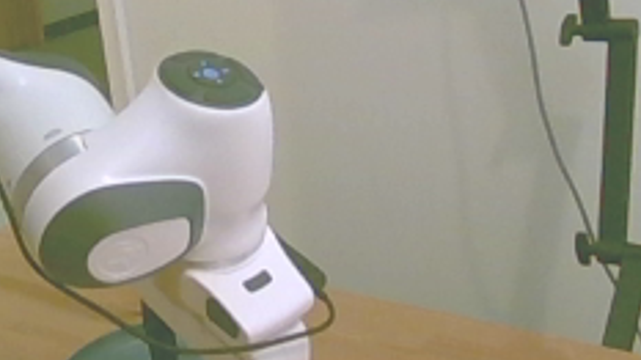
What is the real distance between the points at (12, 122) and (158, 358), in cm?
29.7
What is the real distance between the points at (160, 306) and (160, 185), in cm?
21.2
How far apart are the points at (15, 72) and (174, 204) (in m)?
0.146
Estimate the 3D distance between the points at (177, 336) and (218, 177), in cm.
26.2
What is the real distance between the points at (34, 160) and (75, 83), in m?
0.075
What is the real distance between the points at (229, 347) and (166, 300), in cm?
7.5
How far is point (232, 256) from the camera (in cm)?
73.3
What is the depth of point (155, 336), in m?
0.893
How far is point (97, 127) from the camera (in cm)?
69.2
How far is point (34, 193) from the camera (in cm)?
66.8
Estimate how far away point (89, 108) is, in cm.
71.0
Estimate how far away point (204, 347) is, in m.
0.808
